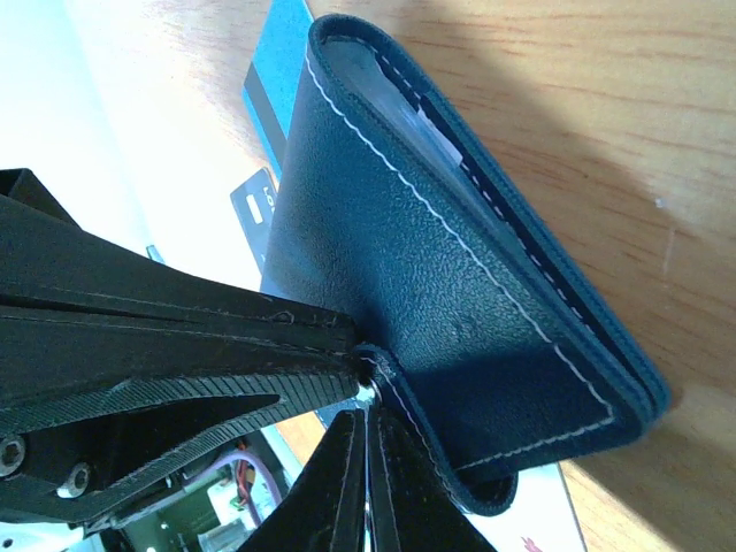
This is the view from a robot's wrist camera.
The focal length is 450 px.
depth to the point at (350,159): 0.071 m
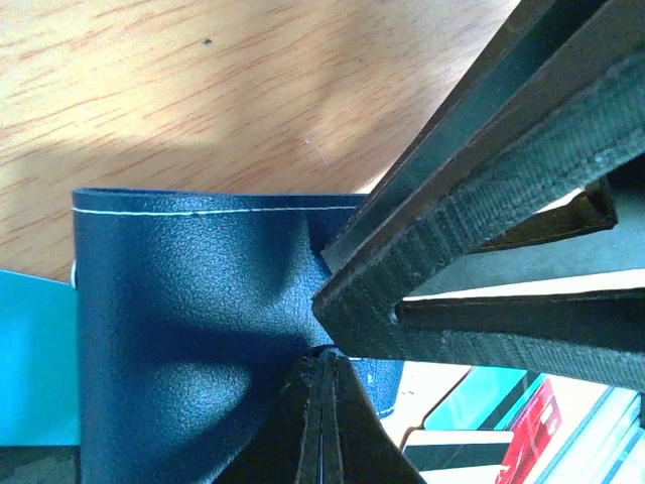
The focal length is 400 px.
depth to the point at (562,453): 0.253 m
